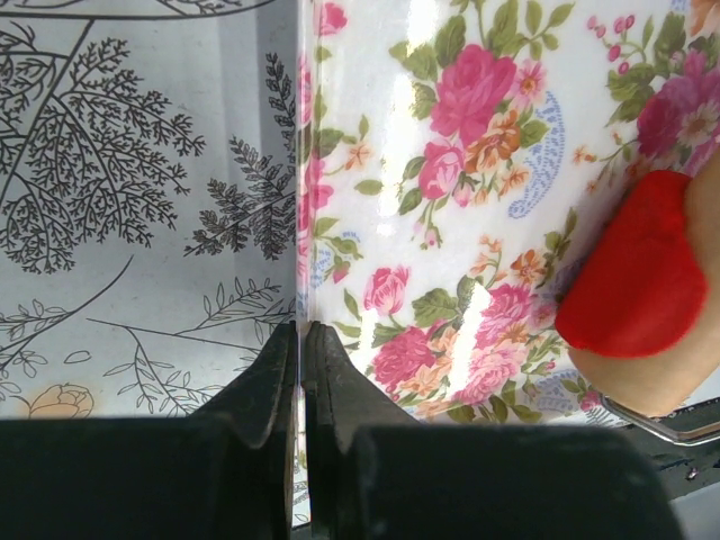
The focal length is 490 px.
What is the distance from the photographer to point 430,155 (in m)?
0.14

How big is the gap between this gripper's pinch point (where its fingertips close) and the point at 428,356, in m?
0.06

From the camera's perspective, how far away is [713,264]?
153 millimetres

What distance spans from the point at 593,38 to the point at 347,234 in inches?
3.39

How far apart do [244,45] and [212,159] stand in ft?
0.09

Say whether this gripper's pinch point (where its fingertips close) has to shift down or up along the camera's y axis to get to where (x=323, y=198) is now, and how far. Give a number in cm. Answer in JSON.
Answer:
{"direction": "up", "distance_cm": 4.0}

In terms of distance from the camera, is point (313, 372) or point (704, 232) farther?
point (704, 232)

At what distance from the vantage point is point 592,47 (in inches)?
5.52

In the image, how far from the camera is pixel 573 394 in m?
0.23

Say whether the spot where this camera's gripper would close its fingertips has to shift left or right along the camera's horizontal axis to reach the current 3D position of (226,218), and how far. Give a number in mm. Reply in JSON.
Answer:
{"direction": "left", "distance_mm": 19}

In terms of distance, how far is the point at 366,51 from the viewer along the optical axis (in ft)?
0.38

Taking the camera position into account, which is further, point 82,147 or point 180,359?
point 180,359

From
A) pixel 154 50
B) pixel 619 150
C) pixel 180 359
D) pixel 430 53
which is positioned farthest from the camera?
pixel 619 150

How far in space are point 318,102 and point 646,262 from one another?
0.12 metres

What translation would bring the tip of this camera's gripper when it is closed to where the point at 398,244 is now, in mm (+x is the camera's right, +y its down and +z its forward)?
(28, -28, 2)

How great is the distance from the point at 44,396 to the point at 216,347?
0.05 m

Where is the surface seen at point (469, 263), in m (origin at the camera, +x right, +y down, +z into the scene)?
(0.036, -0.002, 0.167)

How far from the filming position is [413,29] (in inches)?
4.62

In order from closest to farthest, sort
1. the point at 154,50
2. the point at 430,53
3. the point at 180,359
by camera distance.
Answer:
the point at 154,50
the point at 430,53
the point at 180,359

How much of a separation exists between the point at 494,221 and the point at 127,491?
14.7 cm

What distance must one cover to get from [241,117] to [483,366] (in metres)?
0.14

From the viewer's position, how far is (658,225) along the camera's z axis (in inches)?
6.38

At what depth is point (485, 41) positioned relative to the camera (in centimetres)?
12.6

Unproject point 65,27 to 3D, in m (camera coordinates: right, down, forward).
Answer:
(-0.058, -0.048, 0.090)

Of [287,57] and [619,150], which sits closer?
[287,57]

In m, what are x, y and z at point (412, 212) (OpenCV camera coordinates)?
(0.015, -0.017, 0.146)

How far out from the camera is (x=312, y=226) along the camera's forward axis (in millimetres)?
133
